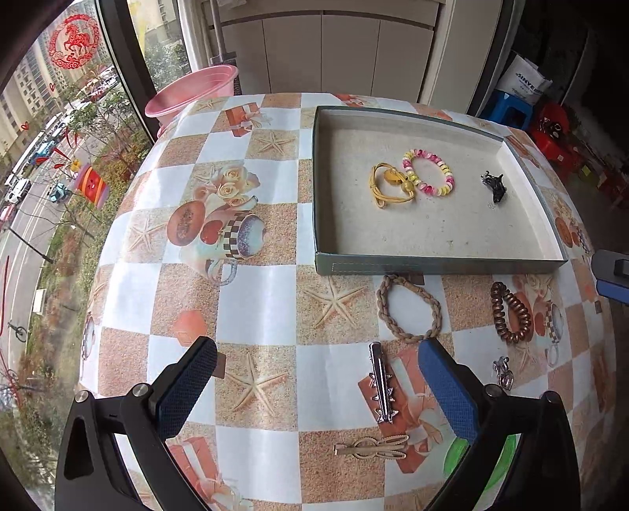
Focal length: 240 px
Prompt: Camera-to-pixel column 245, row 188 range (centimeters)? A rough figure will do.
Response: 23 centimetres.

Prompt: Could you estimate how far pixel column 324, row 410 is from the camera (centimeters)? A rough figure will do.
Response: 15 centimetres.

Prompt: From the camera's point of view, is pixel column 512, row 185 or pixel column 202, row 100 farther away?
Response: Pixel column 202, row 100.

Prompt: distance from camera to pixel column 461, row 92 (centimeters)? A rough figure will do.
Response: 89 centimetres.

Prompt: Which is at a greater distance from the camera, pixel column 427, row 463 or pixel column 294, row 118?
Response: Pixel column 294, row 118.

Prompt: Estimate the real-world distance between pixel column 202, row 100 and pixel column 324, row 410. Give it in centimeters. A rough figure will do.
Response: 48 centimetres.

